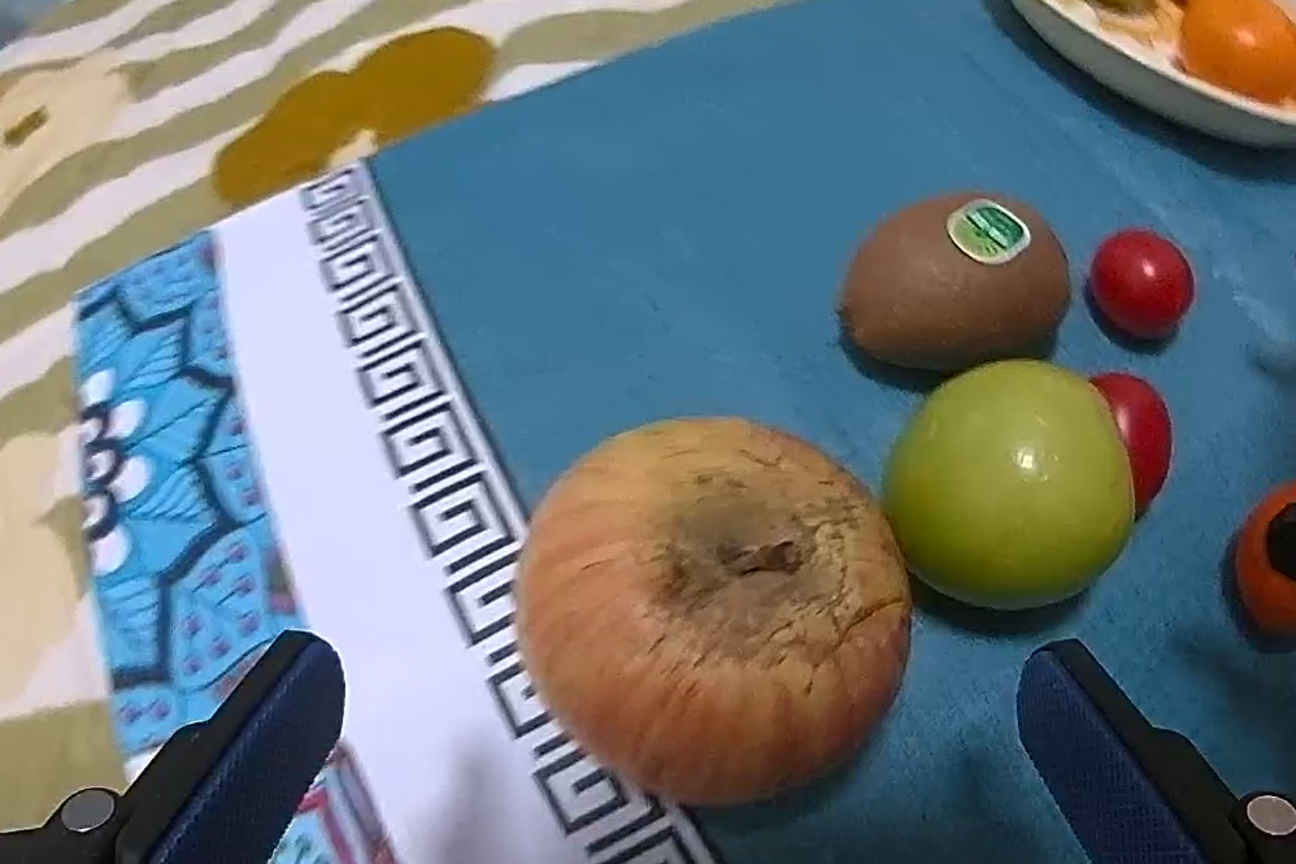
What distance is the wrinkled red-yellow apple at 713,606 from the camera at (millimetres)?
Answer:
118 millimetres, roughly.
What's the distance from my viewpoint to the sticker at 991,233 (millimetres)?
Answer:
It's about 186 millimetres away.
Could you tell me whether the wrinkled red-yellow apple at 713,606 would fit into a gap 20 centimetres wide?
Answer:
yes
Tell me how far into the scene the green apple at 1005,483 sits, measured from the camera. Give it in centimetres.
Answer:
The depth is 14.3 centimetres.
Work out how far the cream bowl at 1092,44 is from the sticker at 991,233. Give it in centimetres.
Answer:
Roughly 13.3 centimetres.
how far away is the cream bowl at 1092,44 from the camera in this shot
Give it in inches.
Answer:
The depth is 9.7 inches.
